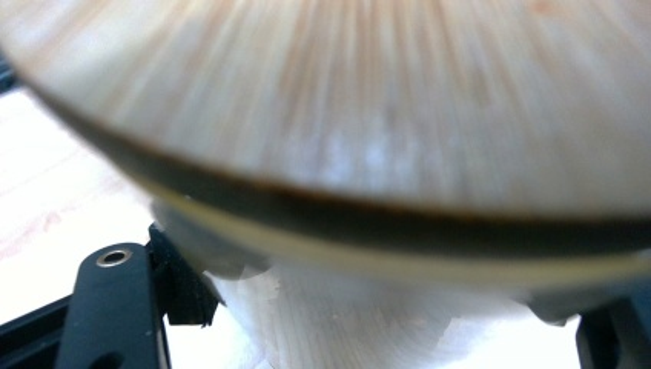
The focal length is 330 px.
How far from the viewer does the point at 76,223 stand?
0.796 ft

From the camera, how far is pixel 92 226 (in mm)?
241

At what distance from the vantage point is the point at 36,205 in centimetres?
25.4

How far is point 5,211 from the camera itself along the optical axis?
252 mm

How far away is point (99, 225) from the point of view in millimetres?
242

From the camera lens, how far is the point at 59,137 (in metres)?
0.298

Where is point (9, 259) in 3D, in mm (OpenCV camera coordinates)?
(-216, 51, 227)

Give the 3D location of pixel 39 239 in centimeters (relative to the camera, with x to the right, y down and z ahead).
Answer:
(-20.4, 3.9, 23.6)

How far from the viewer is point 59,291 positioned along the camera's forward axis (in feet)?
0.694

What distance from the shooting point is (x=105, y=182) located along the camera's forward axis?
265 mm

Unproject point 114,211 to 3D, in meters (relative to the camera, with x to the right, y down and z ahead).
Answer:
(-0.159, 0.020, 0.249)

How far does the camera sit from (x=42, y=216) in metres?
0.248
